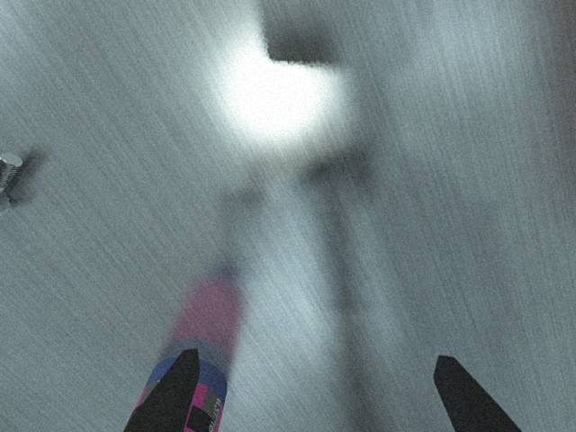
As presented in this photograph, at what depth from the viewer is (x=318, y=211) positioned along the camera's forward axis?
16.4 cm

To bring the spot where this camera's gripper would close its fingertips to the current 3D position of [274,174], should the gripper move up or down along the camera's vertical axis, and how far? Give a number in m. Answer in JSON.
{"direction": "up", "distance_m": 0.066}

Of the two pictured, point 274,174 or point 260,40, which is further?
point 274,174

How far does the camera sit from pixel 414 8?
0.13m

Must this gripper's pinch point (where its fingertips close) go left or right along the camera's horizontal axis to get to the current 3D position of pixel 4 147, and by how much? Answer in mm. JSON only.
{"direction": "left", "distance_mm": 139}

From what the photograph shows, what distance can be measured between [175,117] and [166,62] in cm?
2.2

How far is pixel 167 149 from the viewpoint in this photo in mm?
154

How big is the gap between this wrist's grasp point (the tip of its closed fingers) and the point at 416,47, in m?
0.12

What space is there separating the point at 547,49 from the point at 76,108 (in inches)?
7.65

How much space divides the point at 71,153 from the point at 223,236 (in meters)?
0.08

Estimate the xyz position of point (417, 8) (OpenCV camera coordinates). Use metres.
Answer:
(0.049, -0.078, 0.129)

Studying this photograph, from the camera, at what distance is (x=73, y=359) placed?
0.691ft

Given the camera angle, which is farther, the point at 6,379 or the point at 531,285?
the point at 6,379

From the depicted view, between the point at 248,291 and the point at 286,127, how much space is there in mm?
90

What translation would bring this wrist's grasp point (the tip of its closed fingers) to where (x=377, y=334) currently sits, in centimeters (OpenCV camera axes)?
(4.2, 2.1, 8.5)

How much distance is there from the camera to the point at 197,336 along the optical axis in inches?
7.85

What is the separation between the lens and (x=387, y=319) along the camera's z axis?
189 mm

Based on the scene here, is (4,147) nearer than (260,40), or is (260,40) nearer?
(260,40)

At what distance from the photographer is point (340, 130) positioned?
0.15 m

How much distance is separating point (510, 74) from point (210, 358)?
0.687ft

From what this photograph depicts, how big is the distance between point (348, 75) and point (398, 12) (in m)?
0.03

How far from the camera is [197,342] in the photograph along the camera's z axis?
20.1 centimetres

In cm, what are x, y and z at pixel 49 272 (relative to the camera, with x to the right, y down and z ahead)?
(-12.8, 3.0, 18.4)

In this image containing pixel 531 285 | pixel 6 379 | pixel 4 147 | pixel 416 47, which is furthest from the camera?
pixel 6 379

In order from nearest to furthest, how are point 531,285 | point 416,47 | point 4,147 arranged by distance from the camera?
point 416,47 < point 4,147 < point 531,285

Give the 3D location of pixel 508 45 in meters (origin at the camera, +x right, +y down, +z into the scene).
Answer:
(0.086, -0.066, 0.132)

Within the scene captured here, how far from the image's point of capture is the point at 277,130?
14.9cm
